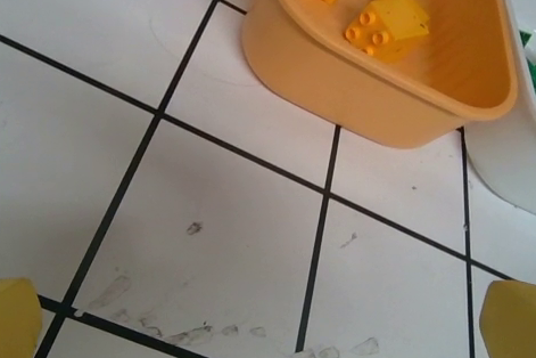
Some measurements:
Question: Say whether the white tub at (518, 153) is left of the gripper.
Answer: No

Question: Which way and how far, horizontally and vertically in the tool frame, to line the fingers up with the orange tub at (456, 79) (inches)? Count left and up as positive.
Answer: [-5.3, -1.0]

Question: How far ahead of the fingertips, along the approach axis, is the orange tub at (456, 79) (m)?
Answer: 0.219

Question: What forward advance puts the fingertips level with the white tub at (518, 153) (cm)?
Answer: 17.2

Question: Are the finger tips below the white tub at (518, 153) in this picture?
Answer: Yes

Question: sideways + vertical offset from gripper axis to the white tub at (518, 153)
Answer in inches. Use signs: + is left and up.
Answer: [-6.2, -2.2]

